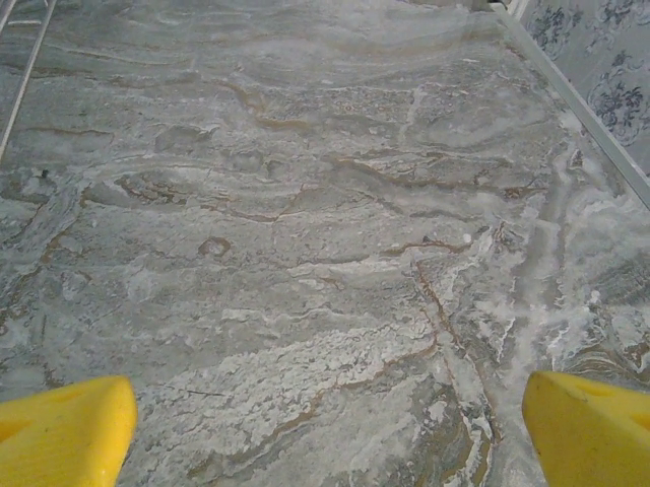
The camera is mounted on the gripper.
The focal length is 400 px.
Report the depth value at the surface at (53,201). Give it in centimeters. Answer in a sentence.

The surface at (53,201) has a depth from the camera of 19.7 centimeters.

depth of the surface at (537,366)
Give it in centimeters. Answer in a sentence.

In camera coordinates, the surface at (537,366) has a depth of 16.5 centimeters.

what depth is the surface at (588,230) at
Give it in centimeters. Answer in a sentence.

The camera is separated from the surface at (588,230) by 20.6 centimeters.

